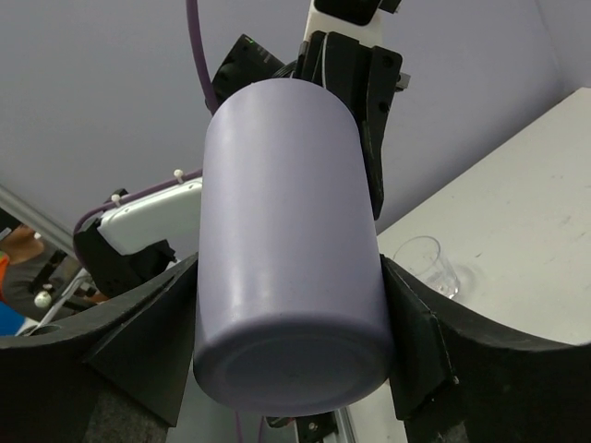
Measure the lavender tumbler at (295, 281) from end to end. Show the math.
Actual size ≈ 13.1 cm
Edges: (290, 415), (305, 82)
Size in pixels = √((305 − 290)² + (415 − 82)²) = 333 px
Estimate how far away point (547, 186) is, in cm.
62.1
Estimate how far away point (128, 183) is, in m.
0.74
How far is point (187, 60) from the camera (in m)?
0.66
